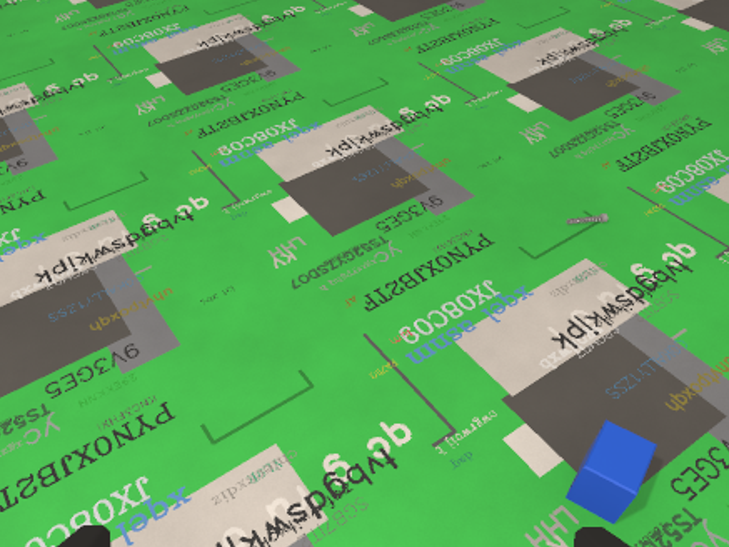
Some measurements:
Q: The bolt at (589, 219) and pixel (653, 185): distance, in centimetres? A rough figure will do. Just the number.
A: 6
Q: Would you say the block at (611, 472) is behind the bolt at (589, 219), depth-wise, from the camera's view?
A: no
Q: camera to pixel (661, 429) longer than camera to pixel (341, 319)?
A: no
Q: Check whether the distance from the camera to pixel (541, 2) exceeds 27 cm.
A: yes
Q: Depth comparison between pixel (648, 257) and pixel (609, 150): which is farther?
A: pixel (609, 150)
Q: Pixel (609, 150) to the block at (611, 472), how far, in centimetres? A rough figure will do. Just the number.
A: 24
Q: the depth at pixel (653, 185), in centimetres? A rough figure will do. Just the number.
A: 38
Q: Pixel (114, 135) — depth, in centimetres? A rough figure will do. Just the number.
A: 41
